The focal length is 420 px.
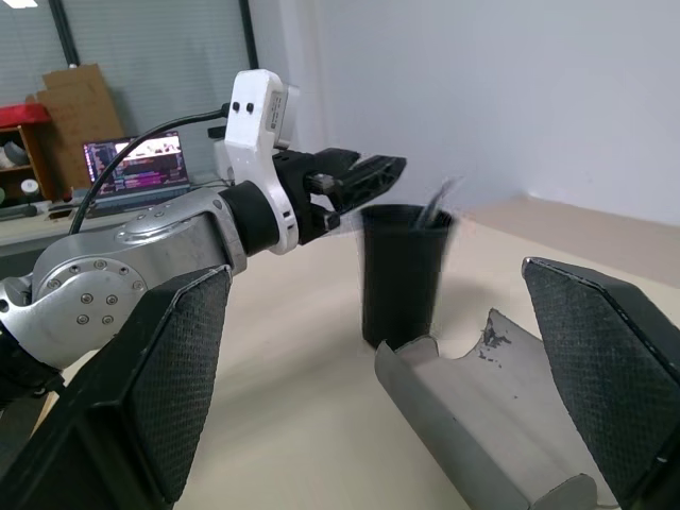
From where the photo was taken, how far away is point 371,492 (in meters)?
0.237

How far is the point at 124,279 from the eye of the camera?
0.217 meters

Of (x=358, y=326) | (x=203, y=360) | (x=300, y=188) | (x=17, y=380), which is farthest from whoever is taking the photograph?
(x=358, y=326)

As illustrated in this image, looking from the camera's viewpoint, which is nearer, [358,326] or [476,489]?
[476,489]

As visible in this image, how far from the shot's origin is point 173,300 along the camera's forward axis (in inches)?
2.84

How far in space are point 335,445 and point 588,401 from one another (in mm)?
226

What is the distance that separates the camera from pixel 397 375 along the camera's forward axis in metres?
0.295

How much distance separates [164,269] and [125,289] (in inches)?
0.86

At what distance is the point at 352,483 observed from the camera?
0.800ft

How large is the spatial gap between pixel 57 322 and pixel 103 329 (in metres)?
0.021

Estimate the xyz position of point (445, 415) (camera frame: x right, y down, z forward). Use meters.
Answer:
(0.065, 0.096, 0.246)

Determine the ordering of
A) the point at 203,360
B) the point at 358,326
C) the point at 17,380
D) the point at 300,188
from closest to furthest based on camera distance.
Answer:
the point at 203,360
the point at 17,380
the point at 300,188
the point at 358,326

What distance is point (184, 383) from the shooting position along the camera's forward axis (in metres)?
0.072

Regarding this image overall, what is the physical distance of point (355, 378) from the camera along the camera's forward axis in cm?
33.7

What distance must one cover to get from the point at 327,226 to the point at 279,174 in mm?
49

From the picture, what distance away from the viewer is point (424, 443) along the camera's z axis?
266 mm

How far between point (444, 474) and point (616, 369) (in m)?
0.208

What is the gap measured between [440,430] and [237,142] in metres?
0.216

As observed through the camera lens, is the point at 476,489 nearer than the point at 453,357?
Yes

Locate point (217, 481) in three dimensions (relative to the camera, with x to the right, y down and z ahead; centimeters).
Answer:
(-7.3, 14.1, 25.6)

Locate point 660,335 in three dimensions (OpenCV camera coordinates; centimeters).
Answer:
(5.0, 1.2, 6.3)

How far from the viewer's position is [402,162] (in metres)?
0.306

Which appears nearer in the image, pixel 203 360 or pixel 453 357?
pixel 203 360
